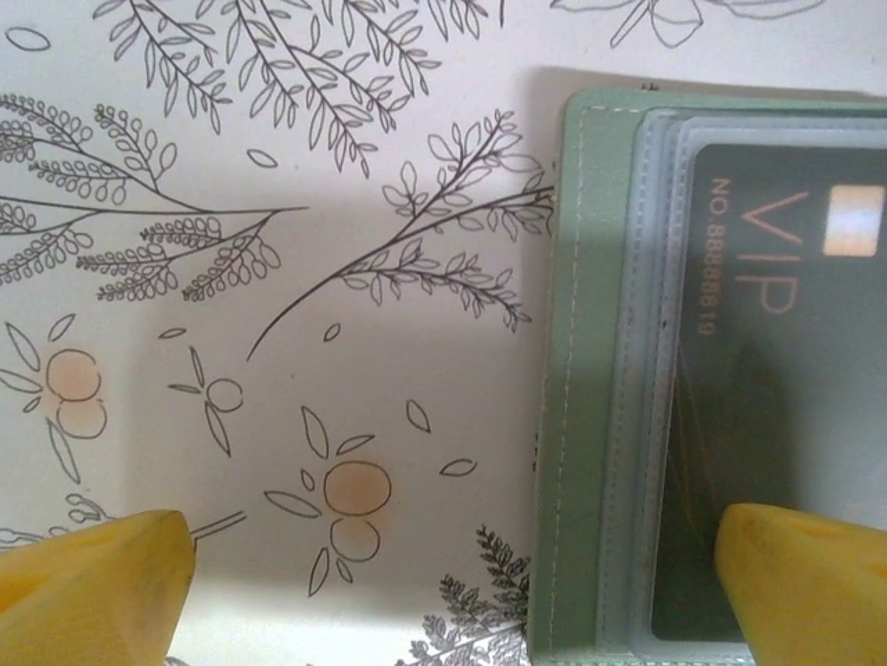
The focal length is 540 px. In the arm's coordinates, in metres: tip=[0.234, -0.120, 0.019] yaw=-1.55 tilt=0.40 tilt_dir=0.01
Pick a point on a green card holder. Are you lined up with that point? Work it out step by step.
Green card holder: pixel (586, 623)
Going straight down, the gripper lands at: (458, 513)
Offset right in the picture ≈ 0.023 m
Offset up in the picture ≈ -0.017 m
Picture right, in the arm's axes = (cos(yaw), sin(yaw)) = (cos(-1.55), sin(-1.55)) = (0.021, -1.000)
Picture up, in the arm's axes = (-sin(yaw), cos(yaw)) = (1.000, 0.021)
Move = offset right × picture right + offset up × picture up = 0.023 × (0.021, -1.000) + (-0.017) × (1.000, 0.021) = (-0.017, -0.023) m
Goal = tip + move = (0.234, -0.120) + (-0.017, -0.023) = (0.217, -0.143) m
Length of the move = √((-0.017)² + (-0.023)²) = 0.029 m
Lined up (within 0.02 m)? 0.029 ≥ 0.02, so no
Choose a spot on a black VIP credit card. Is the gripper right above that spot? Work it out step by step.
Black VIP credit card: pixel (778, 422)
Going straight down, the gripper lands at: (458, 513)
Offset right in the picture ≈ 0.053 m
Offset up in the picture ≈ 0.019 m
Picture right, in the arm's axes = (cos(yaw), sin(yaw)) = (cos(-1.55), sin(-1.55)) = (0.021, -1.000)
Picture up, in the arm's axes = (-sin(yaw), cos(yaw)) = (1.000, 0.021)
Move = offset right × picture right + offset up × picture up = 0.053 × (0.021, -1.000) + 0.019 × (1.000, 0.021) = (0.020, -0.053) m
Goal = tip + move = (0.234, -0.120) + (0.020, -0.053) = (0.254, -0.173) m
Length of the move = √(0.020² + (-0.053)²) = 0.057 m
Lined up (within 0.02 m)? 0.057 ≥ 0.02, so no
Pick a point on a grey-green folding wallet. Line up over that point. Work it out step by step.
Grey-green folding wallet: pixel (715, 364)
Going straight down, the gripper lands at: (458, 513)
Offset right in the picture ≈ 0.043 m
Offset up in the picture ≈ 0.029 m
Picture right, in the arm's axes = (cos(yaw), sin(yaw)) = (cos(-1.55), sin(-1.55)) = (0.021, -1.000)
Picture up, in the arm's axes = (-sin(yaw), cos(yaw)) = (1.000, 0.021)
Move = offset right × picture right + offset up × picture up = 0.043 × (0.021, -1.000) + 0.029 × (1.000, 0.021) = (0.030, -0.042) m
Goal = tip + move = (0.234, -0.120) + (0.030, -0.042) = (0.264, -0.162) m
Length of the move = √(0.030² + (-0.042)²) = 0.052 m
Already lined up (within 0.02 m)? 0.052 ≥ 0.02, so no
